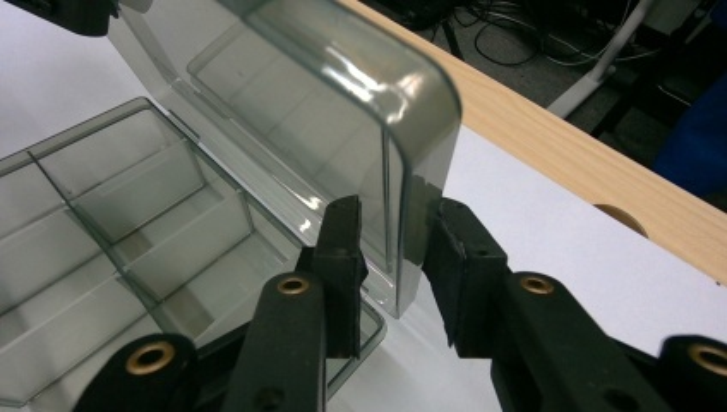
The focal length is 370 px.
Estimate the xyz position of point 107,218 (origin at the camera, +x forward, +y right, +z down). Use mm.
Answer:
(197, -136, 7)

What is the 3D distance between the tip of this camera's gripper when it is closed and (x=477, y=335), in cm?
4.2

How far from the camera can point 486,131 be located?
0.323 m

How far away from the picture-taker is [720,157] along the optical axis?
72.9cm

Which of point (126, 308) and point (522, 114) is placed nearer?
point (126, 308)

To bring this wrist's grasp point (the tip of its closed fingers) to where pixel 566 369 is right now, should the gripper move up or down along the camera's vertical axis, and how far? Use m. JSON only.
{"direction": "down", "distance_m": 0.016}

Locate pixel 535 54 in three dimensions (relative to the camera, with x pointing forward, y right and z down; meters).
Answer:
(1.539, 0.718, -0.628)

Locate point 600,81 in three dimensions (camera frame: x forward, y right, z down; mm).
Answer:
(1414, 910, -473)

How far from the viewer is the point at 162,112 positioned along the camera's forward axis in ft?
0.713

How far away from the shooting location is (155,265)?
173mm

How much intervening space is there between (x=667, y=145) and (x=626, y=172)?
676 mm

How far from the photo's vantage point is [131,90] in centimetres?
28.4

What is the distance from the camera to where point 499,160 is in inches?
10.73

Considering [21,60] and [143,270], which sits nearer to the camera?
[143,270]

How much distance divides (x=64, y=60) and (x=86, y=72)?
2.5 cm

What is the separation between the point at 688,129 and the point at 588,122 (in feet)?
1.956

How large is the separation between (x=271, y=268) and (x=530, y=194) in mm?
178

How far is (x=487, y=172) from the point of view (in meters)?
0.265

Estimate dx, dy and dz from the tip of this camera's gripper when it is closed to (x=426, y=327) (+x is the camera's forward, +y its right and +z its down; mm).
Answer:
(87, 25, 58)

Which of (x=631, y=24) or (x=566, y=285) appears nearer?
(x=566, y=285)

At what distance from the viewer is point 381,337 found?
5.93 inches

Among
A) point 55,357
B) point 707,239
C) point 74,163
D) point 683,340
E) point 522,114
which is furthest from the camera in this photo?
point 522,114

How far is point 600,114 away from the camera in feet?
4.441

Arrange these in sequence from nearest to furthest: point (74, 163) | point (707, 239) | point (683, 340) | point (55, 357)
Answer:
point (683, 340)
point (55, 357)
point (74, 163)
point (707, 239)

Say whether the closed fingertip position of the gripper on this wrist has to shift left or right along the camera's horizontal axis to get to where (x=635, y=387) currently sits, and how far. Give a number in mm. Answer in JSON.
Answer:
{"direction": "right", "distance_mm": 27}

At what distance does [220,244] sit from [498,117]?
0.259 m

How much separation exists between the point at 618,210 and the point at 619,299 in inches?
3.89
